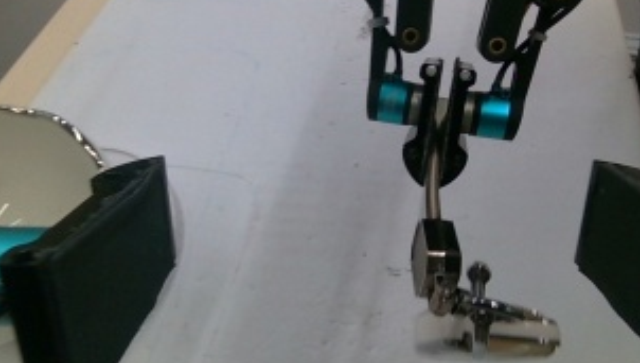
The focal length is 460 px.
Guess how far point (509,279) is from the lens.
Close to 278 millimetres.
Guess how far point (128,105) is from the lens.
Depth: 401 millimetres.
So how far away from us is point (111,338) in this picture?
It's about 73 millimetres away.
Say how far point (111,338) is from point (316,92).
Around 323 millimetres.
Point (198,355) nearer to the lens than point (316,92)? Answer yes or no.
Yes.
